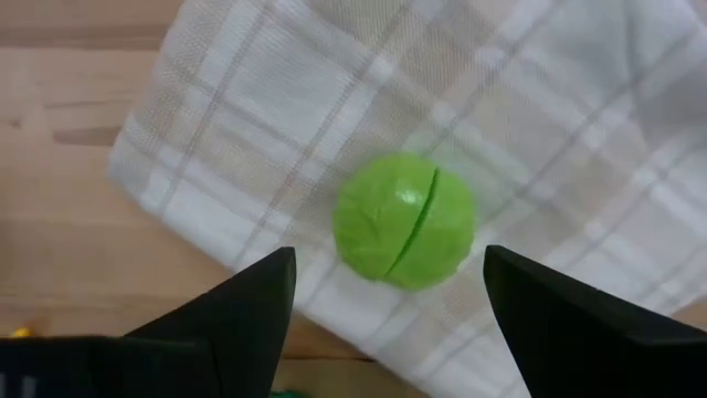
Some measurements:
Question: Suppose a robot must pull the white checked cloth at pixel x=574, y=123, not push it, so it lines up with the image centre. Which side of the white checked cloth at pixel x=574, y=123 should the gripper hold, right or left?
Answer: Left

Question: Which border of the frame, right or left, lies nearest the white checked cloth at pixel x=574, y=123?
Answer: Right

